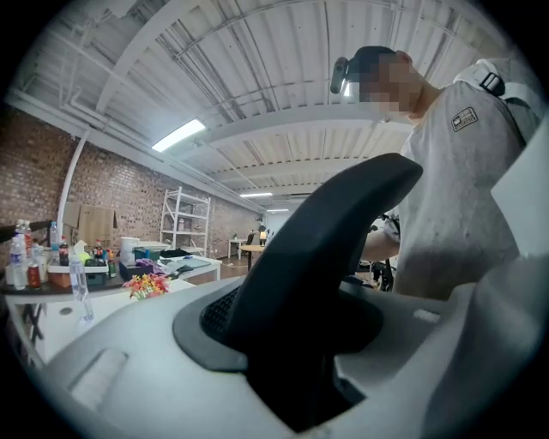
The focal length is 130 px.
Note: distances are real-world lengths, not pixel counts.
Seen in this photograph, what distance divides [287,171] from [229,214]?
3085 millimetres

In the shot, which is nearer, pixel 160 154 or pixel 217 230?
pixel 160 154

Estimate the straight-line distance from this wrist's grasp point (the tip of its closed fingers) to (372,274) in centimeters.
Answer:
294.5

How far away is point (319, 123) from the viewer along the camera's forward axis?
155.8cm

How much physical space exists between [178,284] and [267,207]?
4.558 metres

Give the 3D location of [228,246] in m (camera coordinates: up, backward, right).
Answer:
(-1.172, -5.024, -1.890)

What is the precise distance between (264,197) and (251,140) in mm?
2696

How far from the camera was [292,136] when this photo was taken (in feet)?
7.561

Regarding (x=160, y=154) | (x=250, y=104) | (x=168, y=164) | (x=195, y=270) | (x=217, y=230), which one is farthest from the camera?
(x=217, y=230)

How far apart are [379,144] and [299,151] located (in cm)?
181.5

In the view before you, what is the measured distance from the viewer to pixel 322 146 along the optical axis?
8.269ft

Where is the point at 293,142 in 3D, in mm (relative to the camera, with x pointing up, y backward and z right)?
(1581, -2496, 390)

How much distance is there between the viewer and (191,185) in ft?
10.903

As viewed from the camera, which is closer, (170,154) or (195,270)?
(195,270)

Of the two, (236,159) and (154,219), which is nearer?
(154,219)

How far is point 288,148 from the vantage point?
8.892 feet

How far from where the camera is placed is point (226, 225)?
498.8 cm

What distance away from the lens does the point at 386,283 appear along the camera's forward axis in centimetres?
100.3

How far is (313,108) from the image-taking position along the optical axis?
1.526 m

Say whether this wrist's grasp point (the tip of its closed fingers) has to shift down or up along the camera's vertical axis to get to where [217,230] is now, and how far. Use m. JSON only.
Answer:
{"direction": "down", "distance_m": 0.402}

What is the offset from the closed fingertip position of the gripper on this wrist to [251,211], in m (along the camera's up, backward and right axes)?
(0.355, -5.969, -1.122)

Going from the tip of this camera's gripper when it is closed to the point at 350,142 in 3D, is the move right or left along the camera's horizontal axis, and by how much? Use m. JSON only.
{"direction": "right", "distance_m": 1.573}

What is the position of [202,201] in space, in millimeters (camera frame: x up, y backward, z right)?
(428, -3068, -1858)

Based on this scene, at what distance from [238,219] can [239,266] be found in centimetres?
240.1

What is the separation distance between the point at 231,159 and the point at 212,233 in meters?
2.538

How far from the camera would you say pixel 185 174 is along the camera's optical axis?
10.089 ft

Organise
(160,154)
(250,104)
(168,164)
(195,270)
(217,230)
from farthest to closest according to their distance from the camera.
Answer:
(217,230)
(168,164)
(160,154)
(250,104)
(195,270)
